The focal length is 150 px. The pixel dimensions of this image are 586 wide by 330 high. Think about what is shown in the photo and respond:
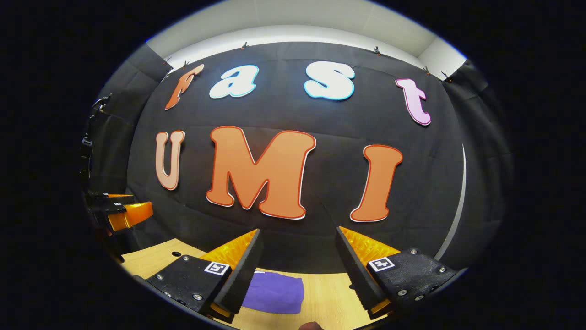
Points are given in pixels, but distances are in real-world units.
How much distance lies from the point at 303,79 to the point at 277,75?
0.319 ft

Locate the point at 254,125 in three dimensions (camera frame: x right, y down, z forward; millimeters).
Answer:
(-124, -154, 421)

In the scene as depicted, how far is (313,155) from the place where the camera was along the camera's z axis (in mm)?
418

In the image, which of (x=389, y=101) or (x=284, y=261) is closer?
(x=389, y=101)

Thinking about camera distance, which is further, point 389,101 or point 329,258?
point 329,258

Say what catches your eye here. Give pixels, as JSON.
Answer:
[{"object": "table", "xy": [325, 298]}]

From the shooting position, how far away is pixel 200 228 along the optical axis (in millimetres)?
484

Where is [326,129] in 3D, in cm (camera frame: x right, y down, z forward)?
(9.5, -13.8, 41.4)

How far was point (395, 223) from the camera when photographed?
43.5cm

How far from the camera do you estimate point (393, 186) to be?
0.420 metres

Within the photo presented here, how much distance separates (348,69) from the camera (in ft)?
1.336

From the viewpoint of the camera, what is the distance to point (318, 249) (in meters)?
0.468

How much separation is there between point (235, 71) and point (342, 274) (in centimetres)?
115.9

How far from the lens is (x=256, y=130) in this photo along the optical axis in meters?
0.421

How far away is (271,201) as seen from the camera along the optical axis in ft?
1.425

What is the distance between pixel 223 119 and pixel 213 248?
0.625 m

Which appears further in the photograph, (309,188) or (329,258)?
(329,258)

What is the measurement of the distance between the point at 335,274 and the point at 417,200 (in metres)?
0.537
